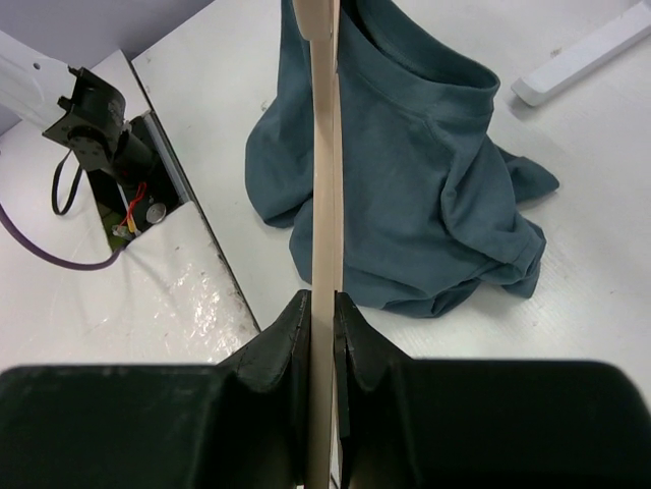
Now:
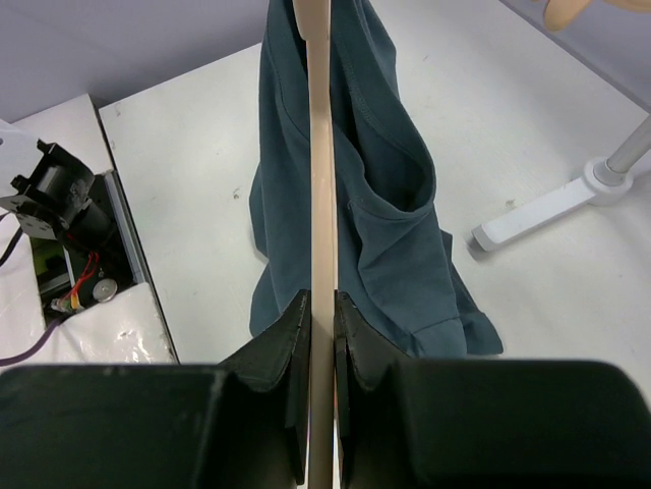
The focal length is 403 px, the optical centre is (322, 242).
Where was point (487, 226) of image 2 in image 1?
[529, 77]
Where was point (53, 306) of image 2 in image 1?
[114, 232]
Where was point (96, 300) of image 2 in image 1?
[149, 222]
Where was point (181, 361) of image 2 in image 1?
[230, 263]
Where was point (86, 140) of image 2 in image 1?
[124, 89]
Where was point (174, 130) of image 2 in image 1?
[200, 63]
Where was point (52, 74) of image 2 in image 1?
[85, 34]
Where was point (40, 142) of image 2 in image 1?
[70, 67]
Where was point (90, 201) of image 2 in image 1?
[129, 125]
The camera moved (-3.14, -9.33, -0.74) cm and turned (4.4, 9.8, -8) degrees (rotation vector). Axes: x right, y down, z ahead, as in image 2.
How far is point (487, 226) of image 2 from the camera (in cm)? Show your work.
Match in image 1: (529, 77)
Lens distortion: small
Without the rotation = (529, 77) rotated by (-4.4, -9.8, 8) degrees = (461, 145)
Parallax in y = 145 − 226 = -81 px
Pixels from centre = 145 − 242 = -97 px
Depth = (focal length × move down − pixels from centre × move ahead) ÷ parallax = (403 × (-9.33) − (-97) × (-0.74)) ÷ (-81) = (-3759.99 − 71.78) ÷ (-81) = -3831.77 ÷ (-81) = 47.3 cm
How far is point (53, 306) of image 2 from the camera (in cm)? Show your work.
Match in image 1: (114, 232)
Lens distortion: small
Without the rotation = (114, 232) rotated by (-4.4, -9.8, 8) degrees = (20, 226)
Parallax in y = 226 − 306 = -80 px
Pixels from centre = 226 − 242 = -16 px
Depth = (focal length × move down − pixels from centre × move ahead) ÷ parallax = (403 × (-9.33) − (-16) × (-0.74)) ÷ (-80) = (-3759.99 − 11.84) ÷ (-80) = -3771.83 ÷ (-80) = 47.1 cm
